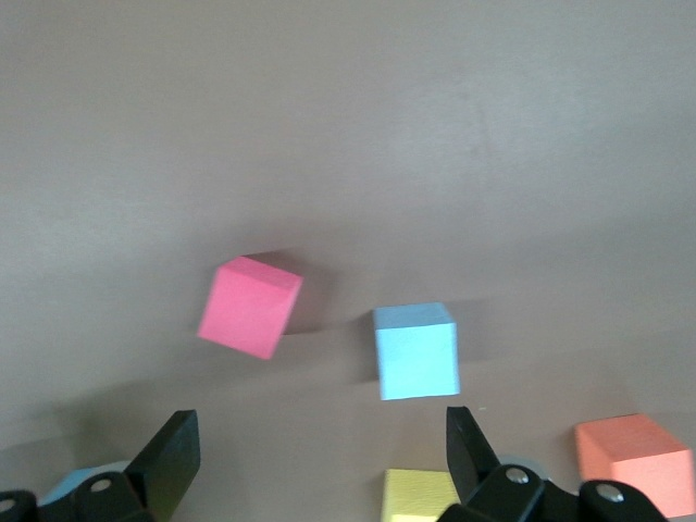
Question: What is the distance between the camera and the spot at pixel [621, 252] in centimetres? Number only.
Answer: 37.0

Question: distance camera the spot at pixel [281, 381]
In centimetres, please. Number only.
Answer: 39.7

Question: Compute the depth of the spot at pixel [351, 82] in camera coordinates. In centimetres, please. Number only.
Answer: 34.9

